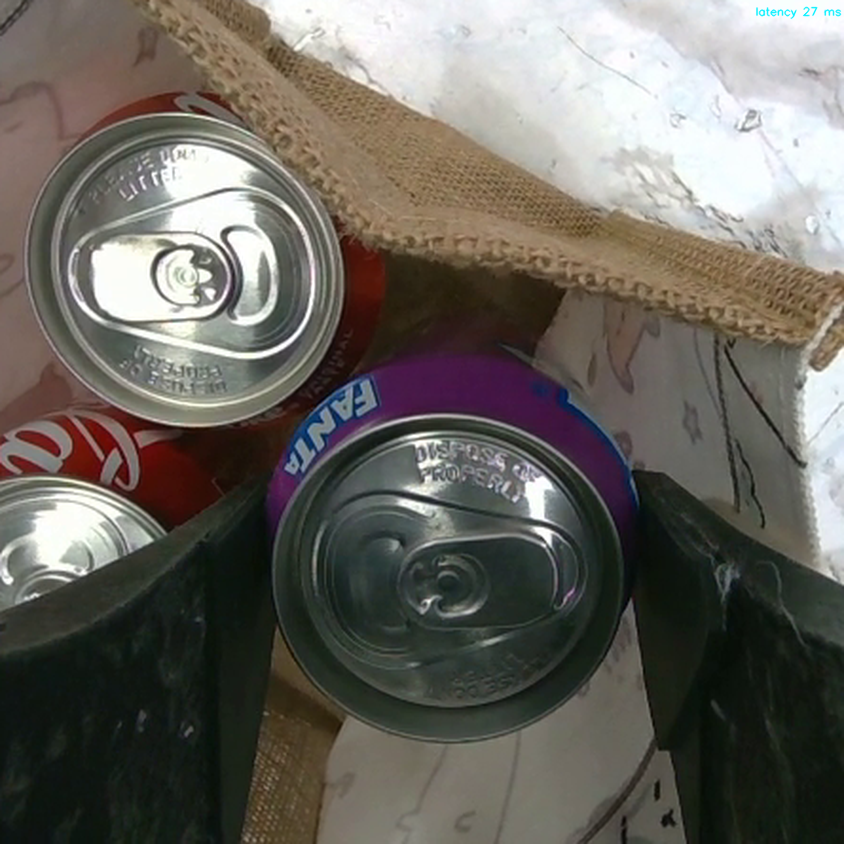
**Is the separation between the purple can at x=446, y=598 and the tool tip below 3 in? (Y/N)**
Y

